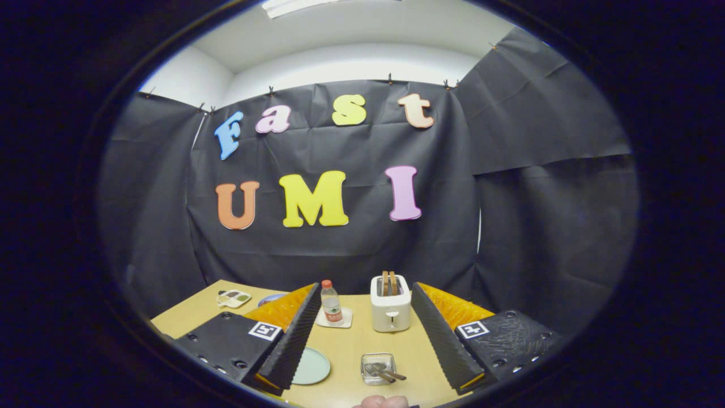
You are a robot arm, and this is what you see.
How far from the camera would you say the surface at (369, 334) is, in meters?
0.449 meters
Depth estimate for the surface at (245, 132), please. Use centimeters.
89.2 centimeters
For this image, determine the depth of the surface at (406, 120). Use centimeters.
91.8 centimeters
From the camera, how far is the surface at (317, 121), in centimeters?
90.6 centimeters
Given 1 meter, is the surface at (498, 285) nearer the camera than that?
yes
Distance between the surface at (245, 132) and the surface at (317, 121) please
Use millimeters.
513 millimeters
